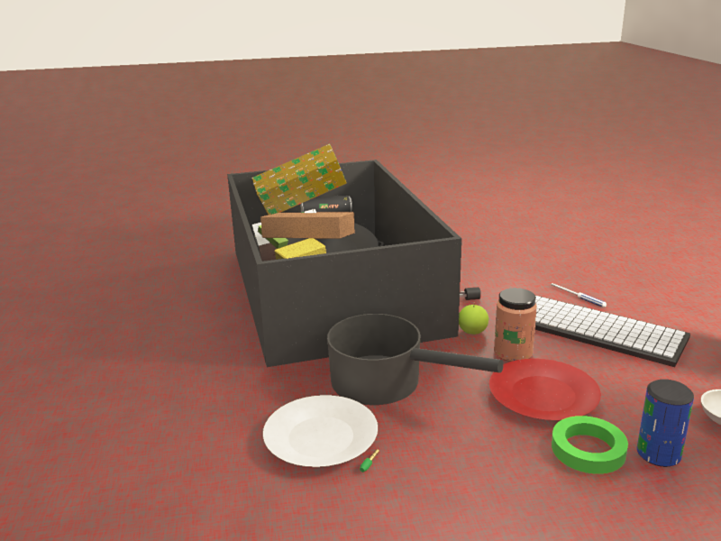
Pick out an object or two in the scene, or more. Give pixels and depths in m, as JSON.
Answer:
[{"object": "can", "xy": [664, 422], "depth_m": 1.051}, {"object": "box", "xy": [298, 180], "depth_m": 1.728}, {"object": "jar", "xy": [515, 324], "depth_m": 1.329}]

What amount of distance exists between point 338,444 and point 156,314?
63.9 cm

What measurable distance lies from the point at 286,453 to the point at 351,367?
0.633 feet

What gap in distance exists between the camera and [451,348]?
1.42 meters

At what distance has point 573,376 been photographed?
129.8cm

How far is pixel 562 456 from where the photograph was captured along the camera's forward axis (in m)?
1.10

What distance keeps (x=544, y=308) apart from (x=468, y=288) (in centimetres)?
17.9

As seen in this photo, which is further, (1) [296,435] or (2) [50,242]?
(2) [50,242]

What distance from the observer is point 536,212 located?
2133 millimetres

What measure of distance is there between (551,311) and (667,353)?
0.25 m

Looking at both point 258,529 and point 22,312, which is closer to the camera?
point 258,529

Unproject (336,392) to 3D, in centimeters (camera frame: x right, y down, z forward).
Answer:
(-4.4, 22.3, 128.8)

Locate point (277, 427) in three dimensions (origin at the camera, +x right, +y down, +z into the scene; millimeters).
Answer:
(-139, 263, 1178)

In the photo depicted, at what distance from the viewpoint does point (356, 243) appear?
1.68m

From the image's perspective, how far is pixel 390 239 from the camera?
6.001 ft

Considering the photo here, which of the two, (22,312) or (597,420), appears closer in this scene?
(597,420)

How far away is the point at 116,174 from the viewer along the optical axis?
261.6 cm

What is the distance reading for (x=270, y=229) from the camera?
154.4 cm
